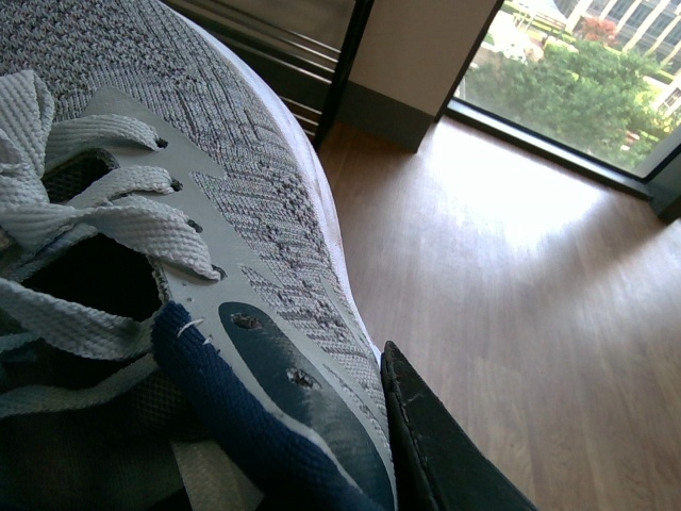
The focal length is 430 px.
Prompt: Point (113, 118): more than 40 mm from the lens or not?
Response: yes

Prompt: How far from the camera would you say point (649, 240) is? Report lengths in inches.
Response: ~52.7 in

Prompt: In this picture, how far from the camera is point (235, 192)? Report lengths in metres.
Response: ~0.098 m

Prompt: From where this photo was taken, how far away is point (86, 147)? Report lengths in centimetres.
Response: ~9.2 cm

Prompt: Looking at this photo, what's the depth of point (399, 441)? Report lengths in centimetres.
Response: ~7.2 cm

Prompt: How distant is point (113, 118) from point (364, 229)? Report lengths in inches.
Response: ~30.1 in

